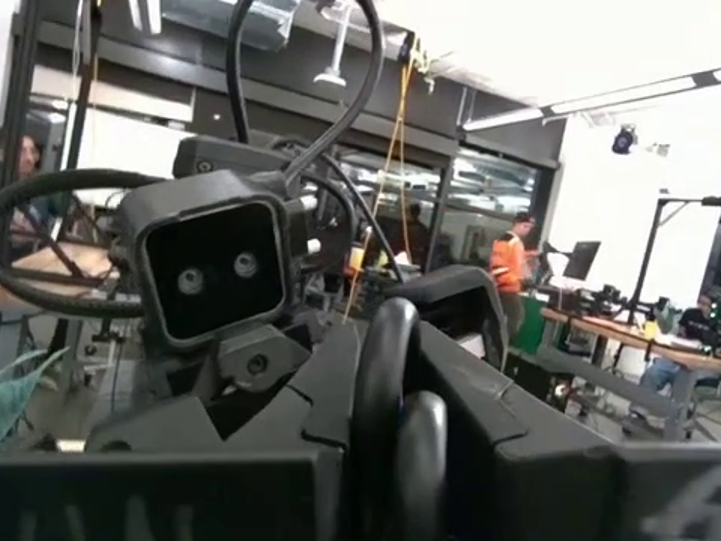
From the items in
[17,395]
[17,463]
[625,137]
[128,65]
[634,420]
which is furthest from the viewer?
[625,137]

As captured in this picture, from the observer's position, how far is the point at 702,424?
10.315 feet

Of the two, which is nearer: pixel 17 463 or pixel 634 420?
pixel 17 463

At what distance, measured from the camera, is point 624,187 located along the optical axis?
197.39 inches

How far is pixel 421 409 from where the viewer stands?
0.075 meters

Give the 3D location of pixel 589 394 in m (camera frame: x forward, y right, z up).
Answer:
(3.451, 1.599, -0.866)

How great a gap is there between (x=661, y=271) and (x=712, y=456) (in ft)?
13.552

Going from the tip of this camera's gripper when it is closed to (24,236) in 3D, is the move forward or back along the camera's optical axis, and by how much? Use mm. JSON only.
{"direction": "forward", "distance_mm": 1541}

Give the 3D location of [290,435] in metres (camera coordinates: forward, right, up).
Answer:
(0.062, -0.009, -0.021)

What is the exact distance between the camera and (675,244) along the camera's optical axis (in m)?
3.547

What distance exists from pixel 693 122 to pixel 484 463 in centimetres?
587.6

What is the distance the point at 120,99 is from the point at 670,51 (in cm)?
395.9

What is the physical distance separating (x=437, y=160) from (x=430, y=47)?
1087 millimetres

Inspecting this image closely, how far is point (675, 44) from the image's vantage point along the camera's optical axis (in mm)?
3298

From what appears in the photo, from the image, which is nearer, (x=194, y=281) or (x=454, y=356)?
(x=454, y=356)

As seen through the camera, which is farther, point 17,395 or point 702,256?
point 702,256

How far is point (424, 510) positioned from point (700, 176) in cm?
598.9

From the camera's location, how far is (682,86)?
2.785 metres

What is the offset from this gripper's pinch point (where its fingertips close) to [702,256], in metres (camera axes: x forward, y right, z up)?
(3.475, 2.470, 0.122)

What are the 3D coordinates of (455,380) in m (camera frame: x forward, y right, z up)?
(0.077, 0.015, -0.017)

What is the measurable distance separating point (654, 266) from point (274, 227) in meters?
4.033

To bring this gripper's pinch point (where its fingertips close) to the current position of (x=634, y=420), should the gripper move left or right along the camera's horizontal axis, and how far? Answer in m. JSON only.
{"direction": "right", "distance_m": 1.787}

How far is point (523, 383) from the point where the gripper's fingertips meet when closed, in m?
3.463

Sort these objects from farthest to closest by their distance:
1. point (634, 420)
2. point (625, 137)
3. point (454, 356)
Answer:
point (625, 137)
point (634, 420)
point (454, 356)

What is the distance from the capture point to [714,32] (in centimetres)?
306.6

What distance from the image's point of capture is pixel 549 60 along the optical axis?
3980mm

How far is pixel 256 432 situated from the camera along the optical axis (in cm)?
6.3
